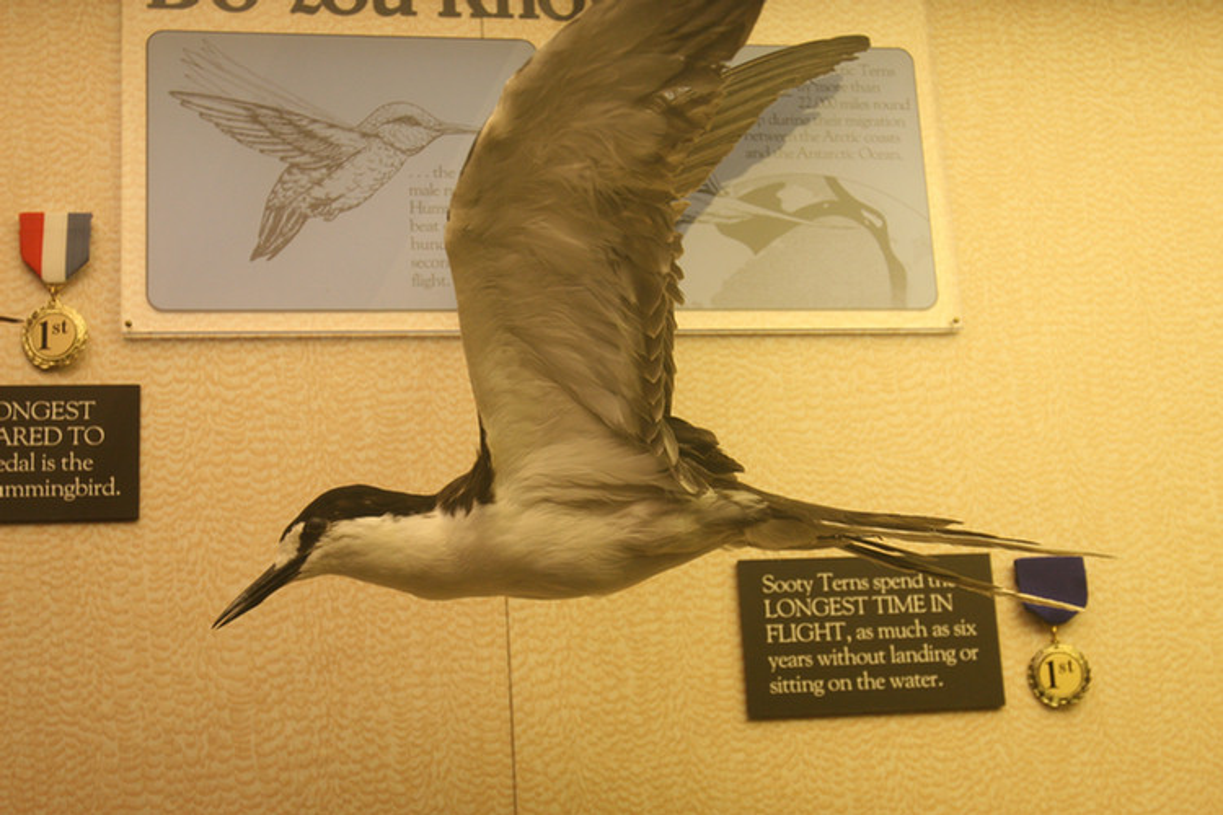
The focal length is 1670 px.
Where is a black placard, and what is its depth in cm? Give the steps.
Location: (866, 639)
Opposite edges: (746, 633), (997, 646)
Apparent span = √((997 - 746)² + (646 - 633)²) = 251 px
Real span ≈ 15.1 cm
Distance = focal length × real span / apparent span = 1670 × 15.1 / 251 = 100.5 cm
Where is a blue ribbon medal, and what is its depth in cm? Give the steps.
Location: (1055, 657)
Opposite edges: (1050, 558), (1062, 706)
Apparent span = √((1062 - 1050)² + (706 - 558)²) = 148 px
Real span ≈ 9.0 cm
Distance = focal length × real span / apparent span = 1670 × 9.0 / 148 = 101.6 cm
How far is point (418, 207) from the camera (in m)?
1.01
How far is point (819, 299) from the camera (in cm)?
103.7
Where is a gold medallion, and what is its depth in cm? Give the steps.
Location: (54, 334)
Opposite edges: (41, 367), (66, 305)
Apparent span = √((66 - 41)² + (367 - 305)²) = 67 px
Real span ≈ 3.9 cm
Distance = focal length × real span / apparent span = 1670 × 3.9 / 67 = 97.2 cm
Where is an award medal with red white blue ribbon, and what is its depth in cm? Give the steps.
Location: (54, 271)
Opposite edges: (52, 367), (56, 212)
Apparent span = √((56 - 52)² + (367 - 212)²) = 155 px
Real span ≈ 9.1 cm
Distance = focal length × real span / apparent span = 1670 × 9.1 / 155 = 98.0 cm
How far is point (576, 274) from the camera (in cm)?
79.4
